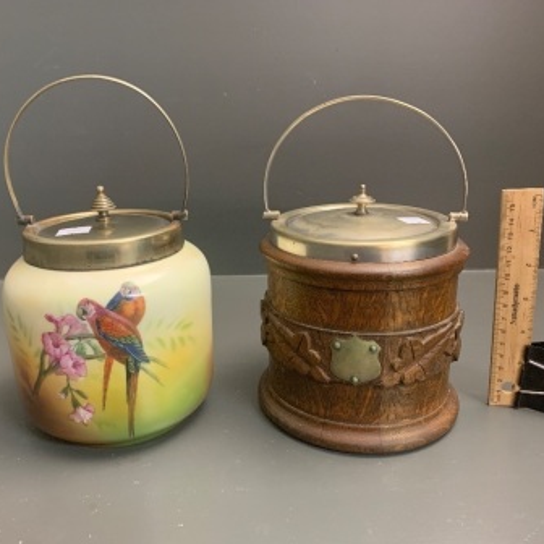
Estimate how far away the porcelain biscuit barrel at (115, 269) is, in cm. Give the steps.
Endpoints: (108, 76), (108, 444)
True size ≈ 23.5 cm
Apparent size = 444 - 76 = 368 px
Focal length ≈ 610 px
Distance from the camera = focal length × true size / apparent size = 610 × 23.5 / 368 = 39.0 cm
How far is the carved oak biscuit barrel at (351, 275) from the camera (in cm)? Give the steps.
Endpoints: (367, 95), (362, 455)
True size ≈ 23.7 cm
Apparent size = √((367 - 362)² + (455 - 95)²) = 360 px
Distance from the camera = focal length × true size / apparent size = 610 × 23.7 / 360 = 40.2 cm
